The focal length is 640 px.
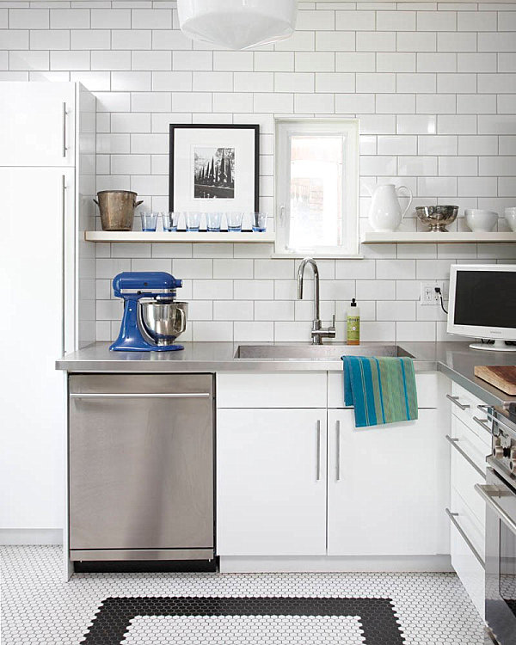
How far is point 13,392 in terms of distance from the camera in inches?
114

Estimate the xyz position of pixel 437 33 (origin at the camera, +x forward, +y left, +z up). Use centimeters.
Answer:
(322, -90, 145)

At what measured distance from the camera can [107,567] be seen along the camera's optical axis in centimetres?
267

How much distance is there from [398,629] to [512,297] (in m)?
1.48

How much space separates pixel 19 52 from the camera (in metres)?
3.21

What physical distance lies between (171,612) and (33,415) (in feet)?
3.58

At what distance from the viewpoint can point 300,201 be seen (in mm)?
3346

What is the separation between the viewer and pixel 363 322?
328cm

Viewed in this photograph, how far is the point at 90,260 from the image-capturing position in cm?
316

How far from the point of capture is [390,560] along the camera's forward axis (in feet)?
8.80

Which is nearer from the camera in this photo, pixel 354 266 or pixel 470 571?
pixel 470 571

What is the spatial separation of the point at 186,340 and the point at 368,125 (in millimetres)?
1428

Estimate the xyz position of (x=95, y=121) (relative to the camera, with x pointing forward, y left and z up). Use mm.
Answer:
(3195, 814, 1003)

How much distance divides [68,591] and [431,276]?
2.22 m

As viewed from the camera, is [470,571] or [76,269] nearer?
[470,571]

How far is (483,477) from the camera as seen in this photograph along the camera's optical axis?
2094 mm

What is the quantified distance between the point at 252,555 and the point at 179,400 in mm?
723

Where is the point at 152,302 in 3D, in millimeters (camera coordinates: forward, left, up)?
(2854, 470, 90)

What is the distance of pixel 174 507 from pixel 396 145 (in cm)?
205

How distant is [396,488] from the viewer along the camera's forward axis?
2.60 metres

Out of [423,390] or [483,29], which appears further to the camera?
[483,29]
